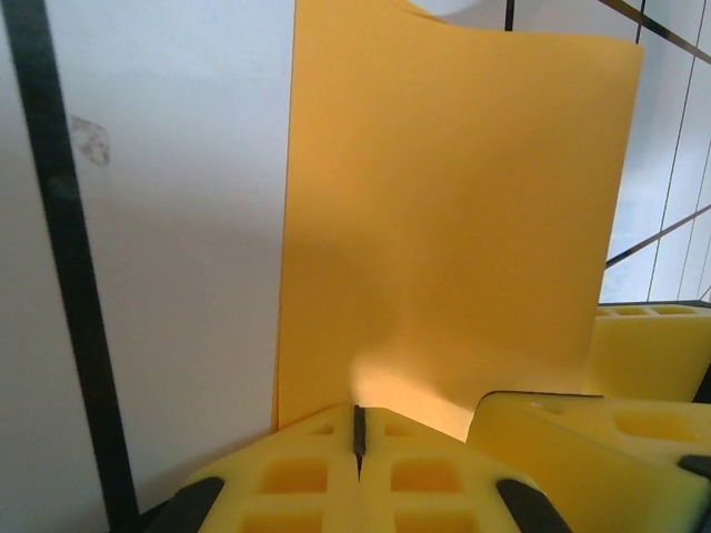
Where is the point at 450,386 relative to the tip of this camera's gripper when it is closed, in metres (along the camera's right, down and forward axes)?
(0.022, -0.005, 0.014)

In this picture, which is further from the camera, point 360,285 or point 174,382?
point 360,285

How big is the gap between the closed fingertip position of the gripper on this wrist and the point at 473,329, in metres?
0.04

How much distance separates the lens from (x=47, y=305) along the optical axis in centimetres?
5.2

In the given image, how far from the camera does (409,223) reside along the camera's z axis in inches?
3.60

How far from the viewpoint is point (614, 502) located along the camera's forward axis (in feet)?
0.20

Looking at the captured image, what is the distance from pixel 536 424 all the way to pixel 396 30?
75mm

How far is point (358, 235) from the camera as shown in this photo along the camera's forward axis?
8.4cm

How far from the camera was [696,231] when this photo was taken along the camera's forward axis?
344 mm

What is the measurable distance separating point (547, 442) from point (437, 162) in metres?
0.06

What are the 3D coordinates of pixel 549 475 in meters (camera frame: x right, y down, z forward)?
(0.032, 0.034, 0.071)

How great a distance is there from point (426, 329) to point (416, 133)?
0.04 m

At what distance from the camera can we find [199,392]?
0.07 metres

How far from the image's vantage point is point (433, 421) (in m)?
0.11

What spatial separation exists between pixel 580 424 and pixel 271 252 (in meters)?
0.06

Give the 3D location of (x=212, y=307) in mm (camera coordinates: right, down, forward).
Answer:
(-22, 6, 67)

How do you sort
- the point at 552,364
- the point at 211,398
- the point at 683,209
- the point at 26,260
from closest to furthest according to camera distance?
1. the point at 26,260
2. the point at 211,398
3. the point at 552,364
4. the point at 683,209

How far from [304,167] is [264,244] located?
15 mm

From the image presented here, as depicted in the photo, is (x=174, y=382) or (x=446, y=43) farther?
(x=446, y=43)

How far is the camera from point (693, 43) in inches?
8.99

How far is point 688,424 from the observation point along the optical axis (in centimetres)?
6.7

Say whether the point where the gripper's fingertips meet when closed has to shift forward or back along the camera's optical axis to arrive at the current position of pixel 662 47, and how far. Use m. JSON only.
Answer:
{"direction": "forward", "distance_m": 0.100}

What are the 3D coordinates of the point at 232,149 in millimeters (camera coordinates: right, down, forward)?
(-18, -18, 65)

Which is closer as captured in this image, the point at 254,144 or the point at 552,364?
the point at 254,144

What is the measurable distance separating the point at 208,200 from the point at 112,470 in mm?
41

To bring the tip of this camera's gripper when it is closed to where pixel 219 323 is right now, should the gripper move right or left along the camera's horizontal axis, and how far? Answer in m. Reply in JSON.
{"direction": "left", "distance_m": 0.022}

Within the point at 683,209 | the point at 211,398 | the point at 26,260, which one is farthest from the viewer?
the point at 683,209
